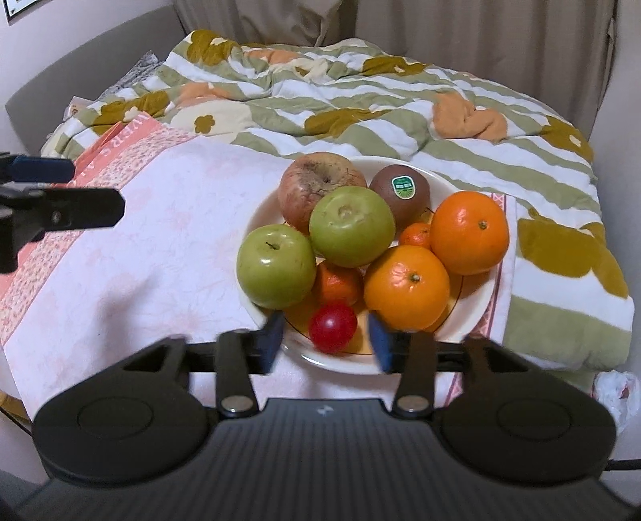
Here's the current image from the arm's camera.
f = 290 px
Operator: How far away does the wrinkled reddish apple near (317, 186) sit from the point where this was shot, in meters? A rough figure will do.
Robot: roughly 0.21 meters
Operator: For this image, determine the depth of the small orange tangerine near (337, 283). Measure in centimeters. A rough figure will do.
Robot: roughly 20 centimeters
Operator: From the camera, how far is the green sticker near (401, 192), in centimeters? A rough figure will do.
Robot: roughly 23 centimeters
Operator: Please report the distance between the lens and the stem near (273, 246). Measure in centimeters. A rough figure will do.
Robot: roughly 18 centimeters
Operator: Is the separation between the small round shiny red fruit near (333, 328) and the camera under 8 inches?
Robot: yes
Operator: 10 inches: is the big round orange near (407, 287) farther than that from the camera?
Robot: no
